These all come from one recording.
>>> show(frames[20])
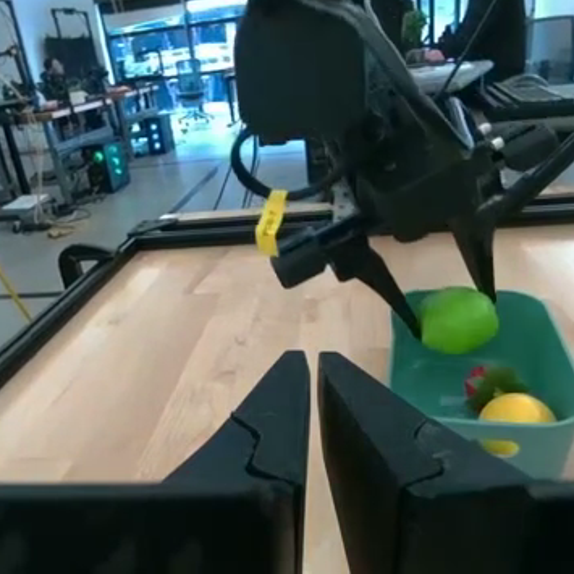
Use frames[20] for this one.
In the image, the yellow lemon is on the right.
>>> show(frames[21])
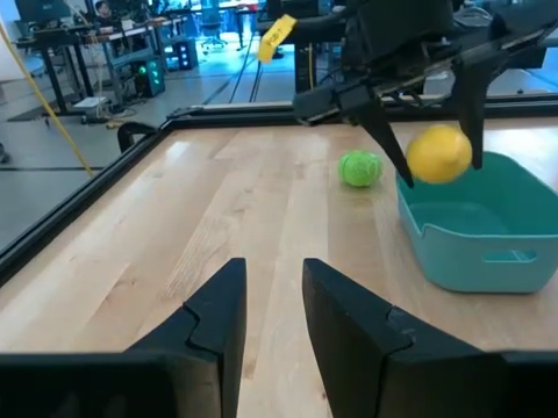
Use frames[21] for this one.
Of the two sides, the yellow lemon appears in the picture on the right.
